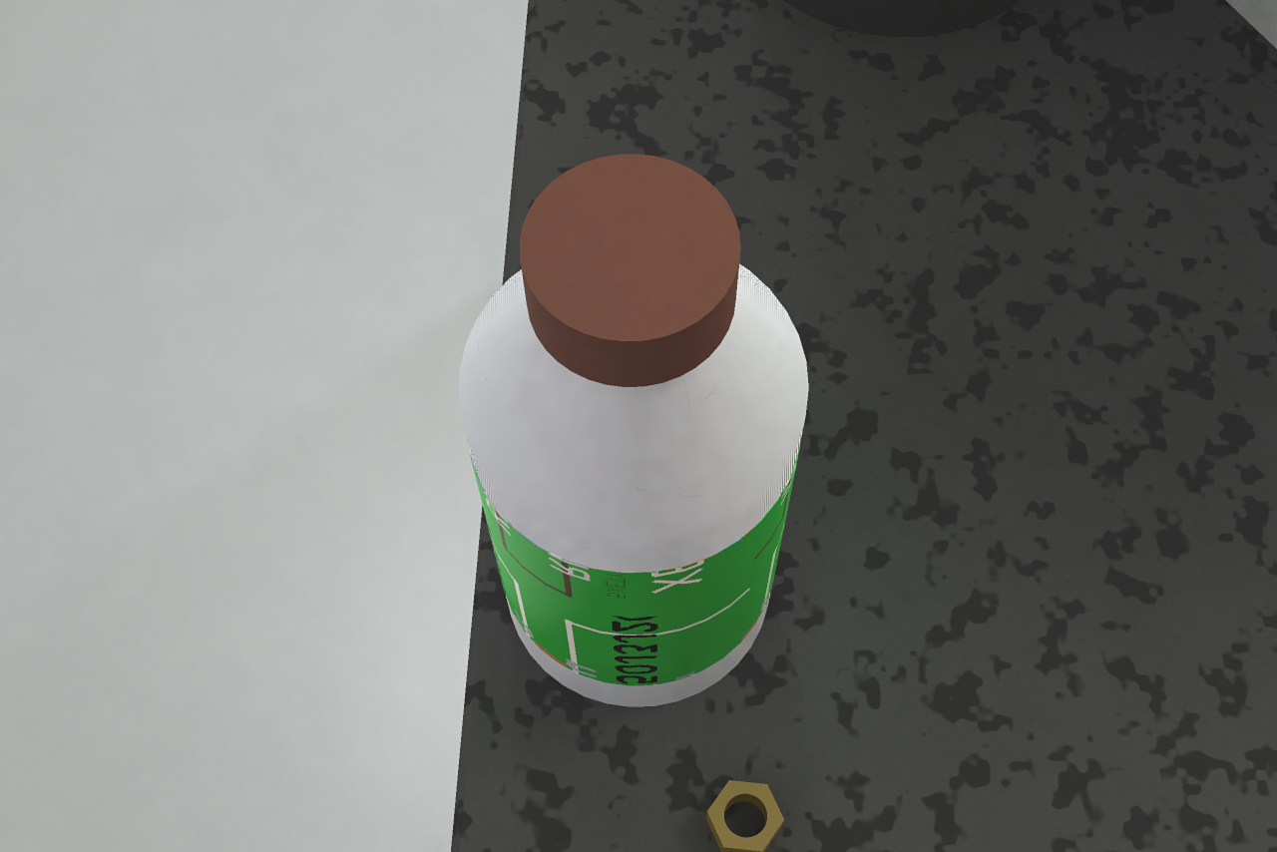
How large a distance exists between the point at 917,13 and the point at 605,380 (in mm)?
205

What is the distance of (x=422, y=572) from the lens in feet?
3.91

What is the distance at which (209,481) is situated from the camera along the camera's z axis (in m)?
1.23

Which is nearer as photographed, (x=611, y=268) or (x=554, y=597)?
(x=611, y=268)

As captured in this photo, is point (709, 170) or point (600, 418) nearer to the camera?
point (600, 418)

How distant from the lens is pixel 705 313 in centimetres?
20.5

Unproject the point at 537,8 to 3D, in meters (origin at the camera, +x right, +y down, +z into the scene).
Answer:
(-0.026, -0.106, 0.393)

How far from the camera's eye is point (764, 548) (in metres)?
0.27

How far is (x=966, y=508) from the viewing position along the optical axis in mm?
332

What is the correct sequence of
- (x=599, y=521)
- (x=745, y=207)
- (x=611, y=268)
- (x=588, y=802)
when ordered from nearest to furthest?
(x=611, y=268)
(x=599, y=521)
(x=588, y=802)
(x=745, y=207)

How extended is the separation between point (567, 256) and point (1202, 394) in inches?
7.51

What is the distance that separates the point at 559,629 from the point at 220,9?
1.29 m

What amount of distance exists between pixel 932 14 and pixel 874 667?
165mm

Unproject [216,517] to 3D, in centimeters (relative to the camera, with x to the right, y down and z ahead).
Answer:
(-33.0, 7.1, 121.4)

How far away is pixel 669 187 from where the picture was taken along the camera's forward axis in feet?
0.70

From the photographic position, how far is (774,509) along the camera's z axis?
252 mm

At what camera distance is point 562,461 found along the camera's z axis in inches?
8.97

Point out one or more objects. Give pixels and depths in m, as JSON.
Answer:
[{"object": "nut", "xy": [754, 797], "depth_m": 0.300}]
